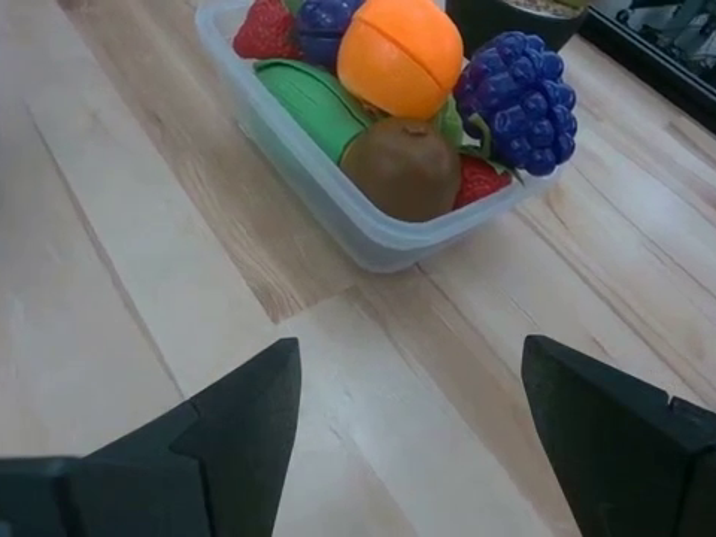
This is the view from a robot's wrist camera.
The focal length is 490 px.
Which object lies further away from the lens, the spot at pixel <381, 36> or the spot at pixel <643, 258>?
(A) the spot at pixel <381, 36> (B) the spot at pixel <643, 258>
Answer: B
Determine whether the spot at pixel <522, 337> is located at a distance greater than 500 mm from the camera.
(A) No (B) Yes
Answer: A
Need depth of the spot at pixel <704, 191> from the camera.
(A) 340 mm (B) 234 mm (C) 161 mm
Answer: A
What's the depth to the spot at pixel <215, 436>?
(A) 110 mm (B) 192 mm (C) 63 mm
Answer: C
The spot at pixel <363, 205> — depth?
(A) 130 mm (B) 185 mm
Answer: B
camera to the spot at pixel <396, 419> distance pls
(A) 347 mm (B) 192 mm (C) 630 mm
Answer: B
